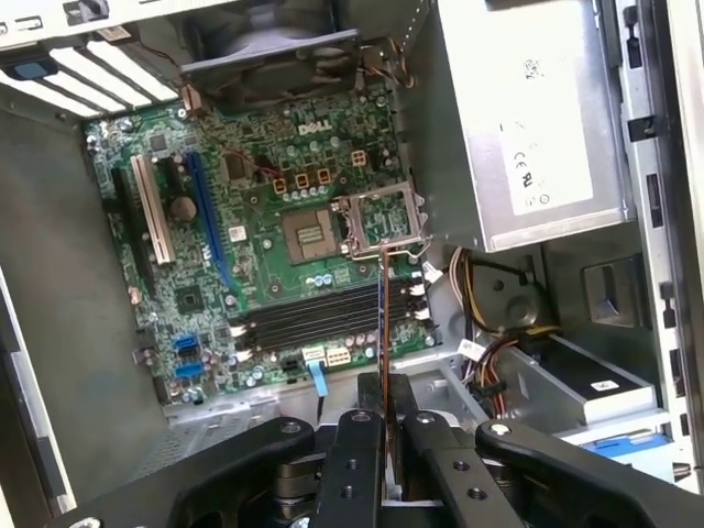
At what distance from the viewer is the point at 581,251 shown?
11.87 inches

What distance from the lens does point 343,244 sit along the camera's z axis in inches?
14.18

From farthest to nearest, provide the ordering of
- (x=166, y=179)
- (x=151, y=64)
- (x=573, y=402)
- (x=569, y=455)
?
(x=166, y=179)
(x=151, y=64)
(x=573, y=402)
(x=569, y=455)

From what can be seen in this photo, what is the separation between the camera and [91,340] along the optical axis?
11.90 inches

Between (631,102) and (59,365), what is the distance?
351 millimetres

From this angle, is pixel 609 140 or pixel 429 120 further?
pixel 429 120

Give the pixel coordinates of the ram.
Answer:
(383,314)

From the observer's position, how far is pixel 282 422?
0.112 m

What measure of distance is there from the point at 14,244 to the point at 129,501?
0.239m

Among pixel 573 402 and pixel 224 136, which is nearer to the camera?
pixel 573 402

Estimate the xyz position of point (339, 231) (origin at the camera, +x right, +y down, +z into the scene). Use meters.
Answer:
(-0.011, -0.031, 0.360)

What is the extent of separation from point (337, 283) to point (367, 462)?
27.6 centimetres

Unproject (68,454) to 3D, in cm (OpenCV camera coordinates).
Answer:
(-16.9, 11.1, 25.6)

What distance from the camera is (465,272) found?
36.7 centimetres

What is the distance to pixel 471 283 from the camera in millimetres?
370

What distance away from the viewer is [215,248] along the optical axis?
35.0 cm

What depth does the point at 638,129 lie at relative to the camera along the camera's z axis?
21.0 cm

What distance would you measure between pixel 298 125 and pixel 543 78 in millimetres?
194
